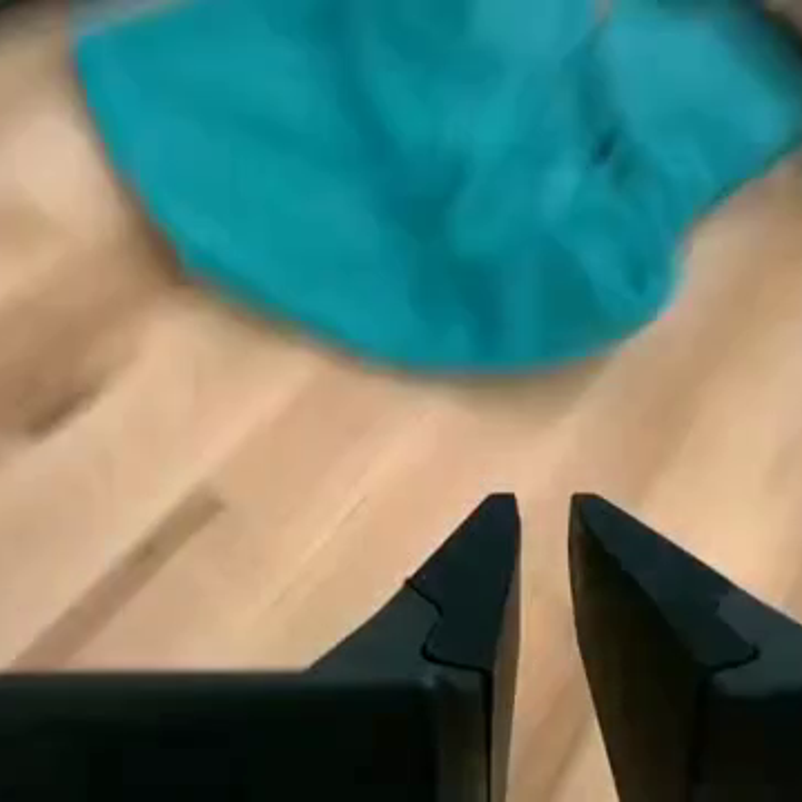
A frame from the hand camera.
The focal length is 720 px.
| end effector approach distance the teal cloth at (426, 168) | 0.197 meters. |
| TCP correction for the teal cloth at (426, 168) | 0.033 meters left, 0.047 meters up. |
